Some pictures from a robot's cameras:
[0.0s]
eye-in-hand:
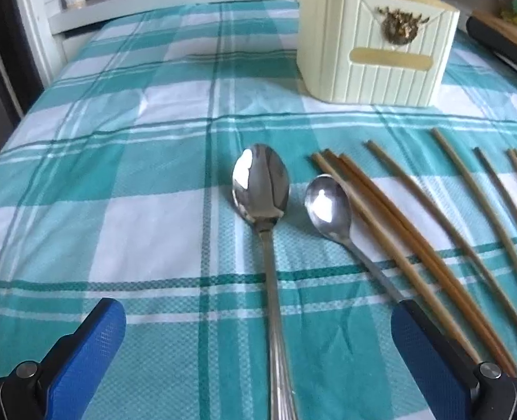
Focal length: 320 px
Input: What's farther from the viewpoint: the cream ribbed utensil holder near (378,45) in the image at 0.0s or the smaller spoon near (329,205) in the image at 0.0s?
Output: the cream ribbed utensil holder
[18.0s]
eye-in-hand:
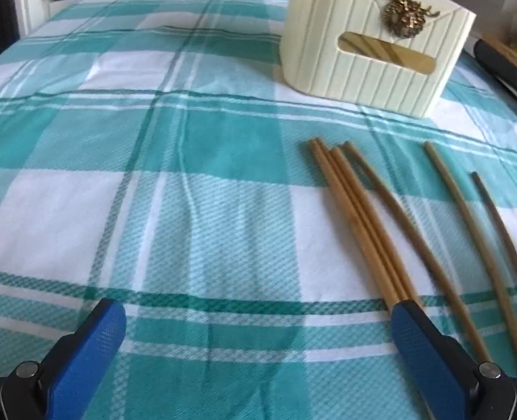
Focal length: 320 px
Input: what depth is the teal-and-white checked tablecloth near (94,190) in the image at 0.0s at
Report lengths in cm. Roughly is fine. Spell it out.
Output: twenty-four centimetres
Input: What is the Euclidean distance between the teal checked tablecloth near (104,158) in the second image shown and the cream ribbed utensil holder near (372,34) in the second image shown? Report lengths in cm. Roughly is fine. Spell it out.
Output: twenty-two centimetres
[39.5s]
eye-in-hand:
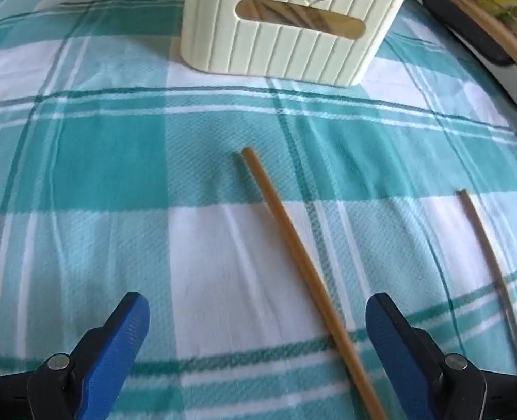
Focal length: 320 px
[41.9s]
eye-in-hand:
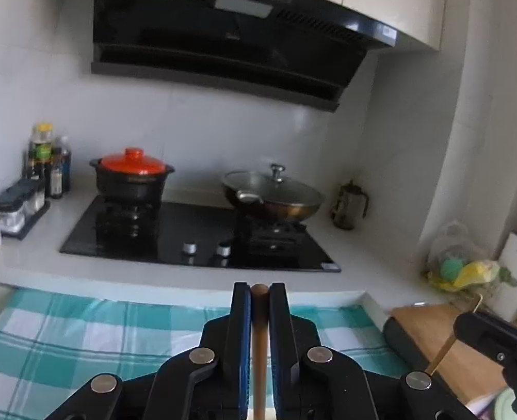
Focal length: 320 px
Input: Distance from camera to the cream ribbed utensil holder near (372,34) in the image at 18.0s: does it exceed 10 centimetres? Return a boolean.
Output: true
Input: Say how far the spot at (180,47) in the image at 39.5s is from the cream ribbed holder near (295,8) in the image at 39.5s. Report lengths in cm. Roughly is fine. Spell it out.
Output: ten centimetres
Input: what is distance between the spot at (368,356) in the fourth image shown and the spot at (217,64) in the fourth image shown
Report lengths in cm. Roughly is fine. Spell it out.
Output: ninety-five centimetres
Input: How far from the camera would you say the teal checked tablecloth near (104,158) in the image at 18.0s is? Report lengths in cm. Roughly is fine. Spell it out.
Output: eighteen centimetres
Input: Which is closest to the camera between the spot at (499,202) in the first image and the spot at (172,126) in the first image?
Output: the spot at (499,202) in the first image
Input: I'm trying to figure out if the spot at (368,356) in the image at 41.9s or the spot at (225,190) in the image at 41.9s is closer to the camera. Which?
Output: the spot at (368,356) in the image at 41.9s
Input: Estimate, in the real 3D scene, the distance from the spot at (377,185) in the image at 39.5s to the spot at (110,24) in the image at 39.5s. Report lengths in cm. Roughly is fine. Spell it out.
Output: twenty-seven centimetres
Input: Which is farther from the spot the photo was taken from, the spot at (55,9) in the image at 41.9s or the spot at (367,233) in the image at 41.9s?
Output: the spot at (367,233) in the image at 41.9s
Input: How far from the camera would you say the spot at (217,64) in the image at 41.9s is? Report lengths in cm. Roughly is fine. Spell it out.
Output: ninety-seven centimetres
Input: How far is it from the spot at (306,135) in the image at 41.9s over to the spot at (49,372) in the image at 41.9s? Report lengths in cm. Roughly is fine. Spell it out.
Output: one hundred fourteen centimetres
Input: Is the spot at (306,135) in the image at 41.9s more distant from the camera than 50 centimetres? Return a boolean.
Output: true
